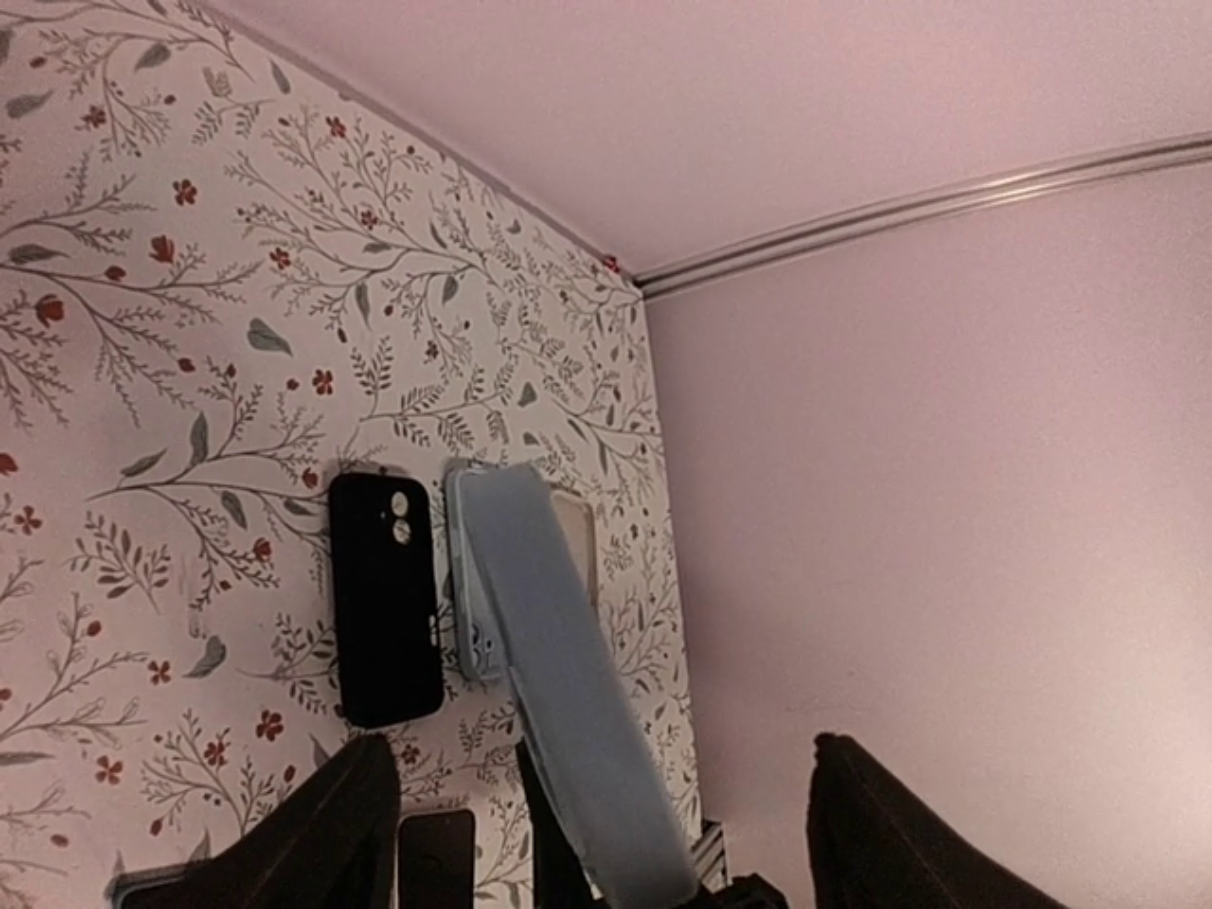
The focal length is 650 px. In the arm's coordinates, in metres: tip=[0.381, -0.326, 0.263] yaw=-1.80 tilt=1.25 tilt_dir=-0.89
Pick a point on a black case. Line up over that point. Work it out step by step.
Black case: pixel (385, 597)
Going straight down, the gripper lands at: (86, 678)
Offset right in the image ≈ 0.175 m
Offset up in the image ≈ 0.073 m
Image right, in the arm's axes = (cos(yaw), sin(yaw)) = (cos(-1.80), sin(-1.80)) = (-0.227, -0.974)
Image up, in the arm's axes = (-sin(yaw), cos(yaw)) = (0.974, -0.227)
Move = offset right * image right + offset up * image up = 0.175 * (-0.227, -0.974) + 0.073 * (0.974, -0.227) = (0.031, -0.187) m
Goal = tip + move = (0.381, -0.326) + (0.031, -0.187) = (0.412, -0.513) m
Length of the move = sqrt(0.031^2 + (-0.187)^2) = 0.190 m
Lined up already (within 0.02 m)? 0.190 >= 0.02, so no
